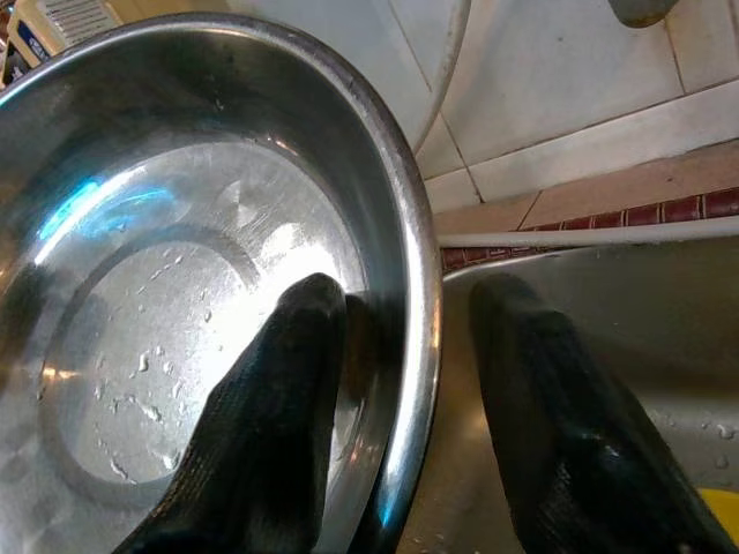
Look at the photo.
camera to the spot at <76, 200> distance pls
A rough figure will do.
Looks like 16 centimetres.
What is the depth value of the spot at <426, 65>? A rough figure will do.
The camera is 36 centimetres from the spot at <426, 65>.
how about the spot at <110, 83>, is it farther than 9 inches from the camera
No
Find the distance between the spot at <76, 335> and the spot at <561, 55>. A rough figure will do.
Best guess: 32 centimetres.
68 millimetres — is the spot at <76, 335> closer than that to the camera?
No
